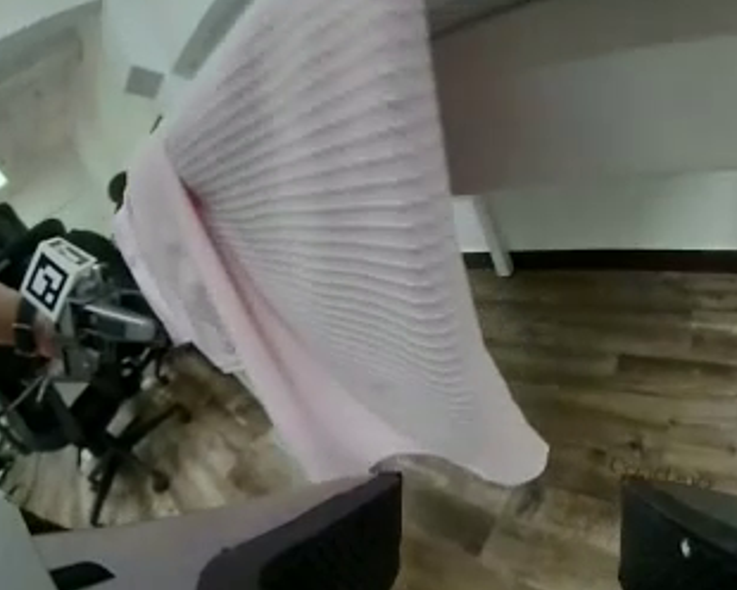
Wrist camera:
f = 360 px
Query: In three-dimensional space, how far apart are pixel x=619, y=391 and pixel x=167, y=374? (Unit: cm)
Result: 240.3 cm.
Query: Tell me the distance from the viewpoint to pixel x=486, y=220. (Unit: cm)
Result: 127.0 cm.
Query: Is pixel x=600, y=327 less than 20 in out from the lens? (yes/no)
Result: No.
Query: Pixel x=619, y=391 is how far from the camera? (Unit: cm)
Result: 68.6 cm.
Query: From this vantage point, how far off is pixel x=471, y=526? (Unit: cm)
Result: 65.2 cm.
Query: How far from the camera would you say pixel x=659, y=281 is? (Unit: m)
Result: 0.858 m.
